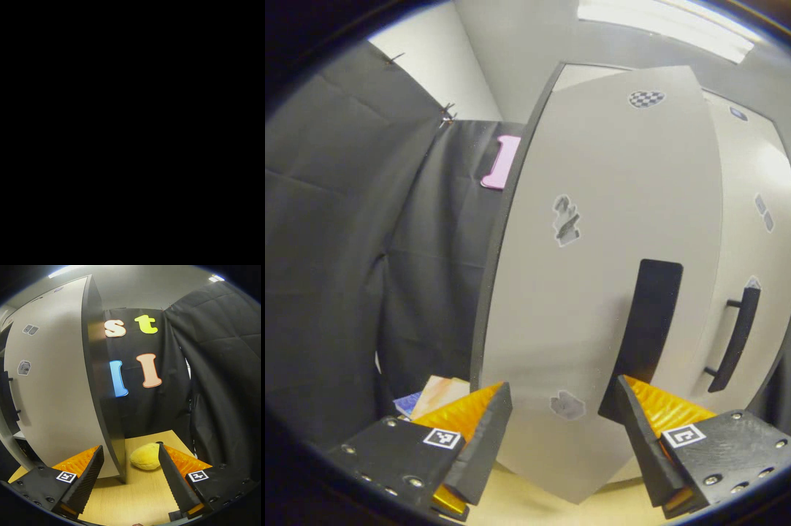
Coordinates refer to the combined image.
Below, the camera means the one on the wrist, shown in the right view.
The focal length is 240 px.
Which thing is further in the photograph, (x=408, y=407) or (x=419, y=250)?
(x=419, y=250)

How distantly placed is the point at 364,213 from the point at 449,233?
1.393 ft

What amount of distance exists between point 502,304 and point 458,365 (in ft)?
2.71

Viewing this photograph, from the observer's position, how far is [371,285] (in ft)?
2.90

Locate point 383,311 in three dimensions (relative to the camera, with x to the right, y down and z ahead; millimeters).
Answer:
(-697, 252, 940)

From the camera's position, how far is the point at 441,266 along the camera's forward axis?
0.99 m

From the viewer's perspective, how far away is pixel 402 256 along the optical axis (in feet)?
3.21

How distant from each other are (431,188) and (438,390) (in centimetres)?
99.2

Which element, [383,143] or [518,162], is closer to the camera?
[518,162]

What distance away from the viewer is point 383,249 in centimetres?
95.0

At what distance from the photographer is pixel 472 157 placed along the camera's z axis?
1.06 meters

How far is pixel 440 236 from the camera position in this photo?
100.9 centimetres

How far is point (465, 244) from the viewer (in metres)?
1.02

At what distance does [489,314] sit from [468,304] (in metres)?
0.69

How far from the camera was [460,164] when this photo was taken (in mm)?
1056

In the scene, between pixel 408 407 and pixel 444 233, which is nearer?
pixel 408 407

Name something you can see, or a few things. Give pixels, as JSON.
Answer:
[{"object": "black bar handle", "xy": [734, 336]}, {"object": "flat black handle", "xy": [647, 329]}]

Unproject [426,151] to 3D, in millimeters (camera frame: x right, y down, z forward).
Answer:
(-575, -678, 1049)
